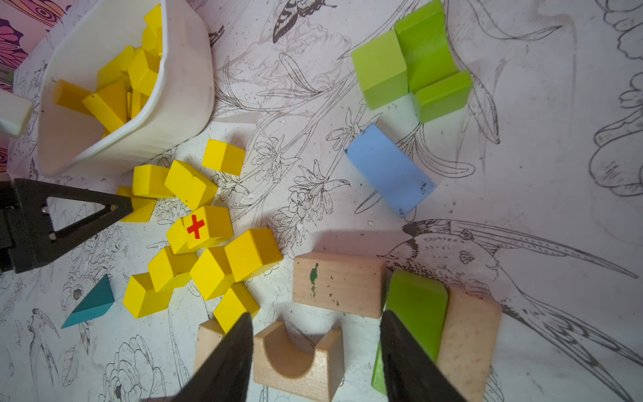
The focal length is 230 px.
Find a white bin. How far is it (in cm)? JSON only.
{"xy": [172, 118], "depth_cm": 21.3}
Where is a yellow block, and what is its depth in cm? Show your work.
Location: (253, 253)
Endpoints: (243, 233), (260, 273)
Apparent size = √((260 - 243)² + (273 - 233)²) = 43 px
True size ≈ 3.2 cm
Depth = focal length × true size / apparent size = 230 × 3.2 / 43 = 17.1 cm
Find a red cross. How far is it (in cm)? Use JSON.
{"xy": [197, 225], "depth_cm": 20.2}
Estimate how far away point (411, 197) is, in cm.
14.5
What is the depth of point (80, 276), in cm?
33.2
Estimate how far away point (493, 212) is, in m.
0.139
